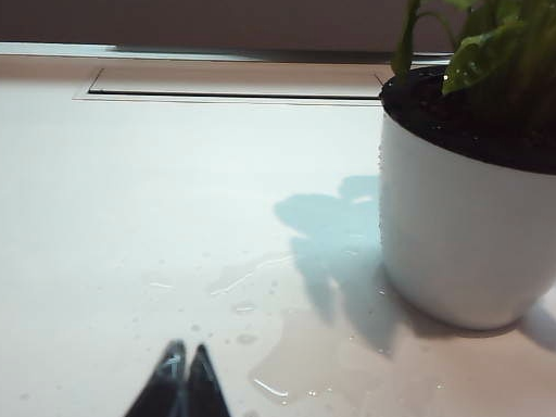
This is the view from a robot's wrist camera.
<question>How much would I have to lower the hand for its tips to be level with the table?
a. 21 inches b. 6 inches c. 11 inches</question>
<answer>b</answer>
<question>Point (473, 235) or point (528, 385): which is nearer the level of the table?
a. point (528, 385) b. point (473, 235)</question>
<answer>a</answer>
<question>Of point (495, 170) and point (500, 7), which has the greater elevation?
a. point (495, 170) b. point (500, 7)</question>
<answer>b</answer>
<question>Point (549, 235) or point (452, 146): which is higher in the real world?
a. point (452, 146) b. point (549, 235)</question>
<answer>a</answer>
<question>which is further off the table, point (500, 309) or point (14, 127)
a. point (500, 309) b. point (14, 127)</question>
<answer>a</answer>
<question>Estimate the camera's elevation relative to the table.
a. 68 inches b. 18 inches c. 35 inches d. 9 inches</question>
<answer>d</answer>
